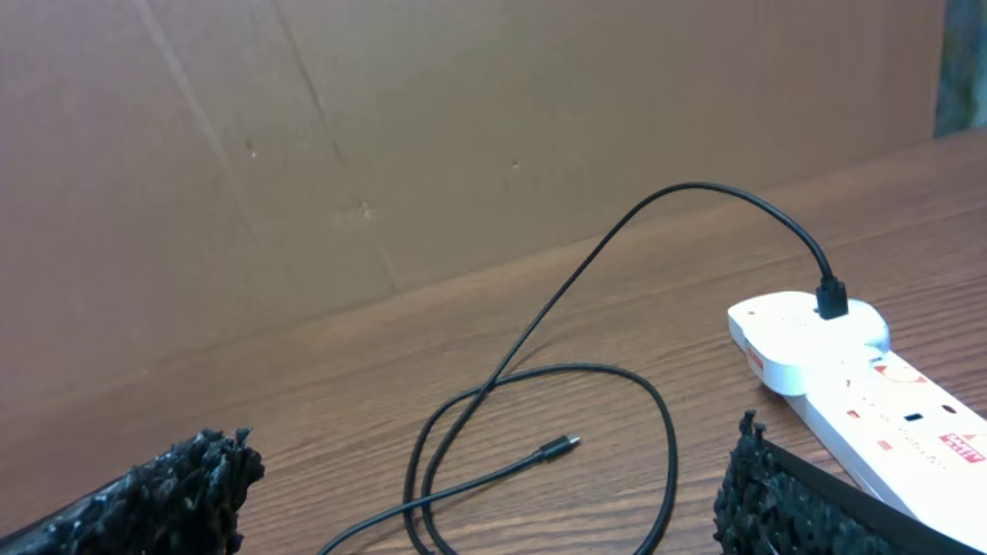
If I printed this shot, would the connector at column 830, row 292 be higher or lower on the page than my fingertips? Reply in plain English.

In the shot, the connector at column 830, row 292 appears higher than the fingertips.

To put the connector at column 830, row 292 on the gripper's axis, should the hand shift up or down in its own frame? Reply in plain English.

Move down.

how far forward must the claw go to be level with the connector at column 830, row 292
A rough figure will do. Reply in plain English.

Around 0.18 m forward.

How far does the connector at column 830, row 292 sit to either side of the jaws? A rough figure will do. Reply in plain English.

Roughly 0.19 m right for the connector at column 830, row 292.

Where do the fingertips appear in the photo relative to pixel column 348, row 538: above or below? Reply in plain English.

The fingertips appear above pixel column 348, row 538 in the photo.

